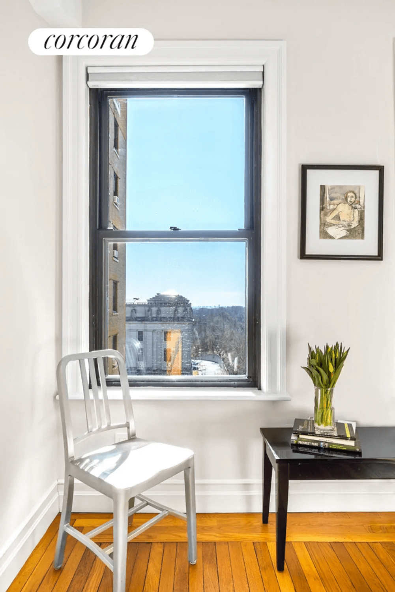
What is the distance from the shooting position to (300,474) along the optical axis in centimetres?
164

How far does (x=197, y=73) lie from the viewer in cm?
210

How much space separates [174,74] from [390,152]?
121cm

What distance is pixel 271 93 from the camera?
2.08 meters

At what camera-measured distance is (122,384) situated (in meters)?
1.84

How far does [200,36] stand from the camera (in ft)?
6.81

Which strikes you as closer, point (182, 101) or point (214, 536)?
point (214, 536)

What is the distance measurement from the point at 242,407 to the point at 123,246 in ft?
3.61

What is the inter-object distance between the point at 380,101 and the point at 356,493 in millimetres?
2072

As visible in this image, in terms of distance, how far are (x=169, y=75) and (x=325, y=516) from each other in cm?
245

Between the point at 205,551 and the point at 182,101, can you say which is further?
the point at 182,101

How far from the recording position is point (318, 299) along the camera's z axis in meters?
2.10

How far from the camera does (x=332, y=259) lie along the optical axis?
2086mm

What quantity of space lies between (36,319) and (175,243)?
83 centimetres

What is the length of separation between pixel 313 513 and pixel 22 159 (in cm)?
224

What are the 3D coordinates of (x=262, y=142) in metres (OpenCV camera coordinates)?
(0.35, -0.84, 2.15)

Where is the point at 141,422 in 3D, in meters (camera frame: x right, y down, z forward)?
(-0.30, 0.67, 2.09)

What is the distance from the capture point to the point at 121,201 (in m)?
2.23

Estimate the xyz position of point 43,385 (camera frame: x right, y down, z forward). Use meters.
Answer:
(-0.75, 0.44, 1.92)

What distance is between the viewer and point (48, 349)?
6.51ft
